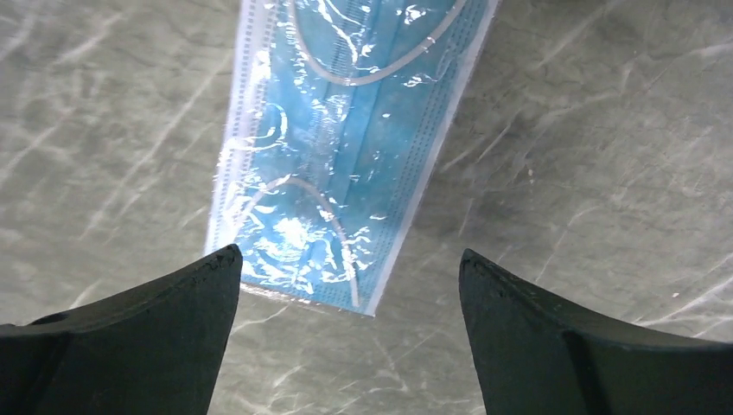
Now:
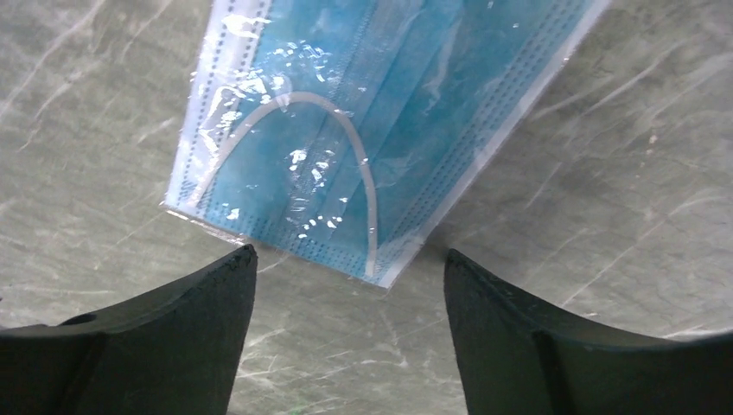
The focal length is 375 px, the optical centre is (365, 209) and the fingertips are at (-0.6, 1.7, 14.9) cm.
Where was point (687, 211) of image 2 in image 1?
[580, 220]
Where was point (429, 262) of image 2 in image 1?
[400, 289]
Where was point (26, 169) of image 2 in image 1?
[108, 256]
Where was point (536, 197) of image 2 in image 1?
[464, 226]
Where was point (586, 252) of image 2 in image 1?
[518, 264]
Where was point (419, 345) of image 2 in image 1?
[413, 367]
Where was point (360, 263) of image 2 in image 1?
[347, 296]
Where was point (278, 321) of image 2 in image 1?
[295, 358]
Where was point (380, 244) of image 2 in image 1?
[359, 279]
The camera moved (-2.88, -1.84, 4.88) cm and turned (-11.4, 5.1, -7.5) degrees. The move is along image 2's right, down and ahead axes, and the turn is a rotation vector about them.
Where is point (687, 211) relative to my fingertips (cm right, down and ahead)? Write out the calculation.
Same point in image 1: (580, 220)
Lens distortion: small
Without the rotation = (580, 220) rotated by (11.4, -5.1, 7.5) degrees = (541, 171)
Shift in x = 541 - 687 = -146 px
Pixels from centre = 541 - 365 = 176 px
Depth = (focal length · move right - pixels from centre · move ahead) / shift = (375 · (-2.88) - 176 · 4.88) / (-146) = (-1080 - 858.88) / (-146) = -1938.88 / (-146) = 13.3 cm
Right of the camera ≈ 11.6 cm
Down from the camera ≈ 0.1 cm
Offset = (right, down, depth) - fingertips = (11.6, 0.1, 13.3) - (-0.6, 1.7, 14.9) = (12.2, -1.6, -1.6) cm
Between the fingers? no
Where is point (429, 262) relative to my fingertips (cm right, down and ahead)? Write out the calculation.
Same point in image 1: (400, 289)
Lens distortion: small
Without the rotation = (400, 289) rotated by (11.4, -5.1, 7.5) degrees = (360, 215)
Shift in x = 360 - 429 = -69 px
Pixels from centre = 360 - 365 = -5 px
Depth = (focal length · move right - pixels from centre · move ahead) / shift = (375 · (-2.88) - (-5) · 4.88) / (-69) = (-1080 - (-24.4)) / (-69) = -1055.6 / (-69) = 15.3 cm
Right of the camera = (x - centre x) · depth / focal length = (429 - 365) · 15.3 / 375 = 2.6 cm
Down from the camera = (y - centre y) · depth / focal length = (262 - 209) · 15.3 / 375 = 2.2 cm
Offset = (right, down, depth) - fingertips = (2.6, 2.2, 15.3) - (-0.6, 1.7, 14.9) = (3.2, 0.5, 0.4) cm
Between the fingers? maybe
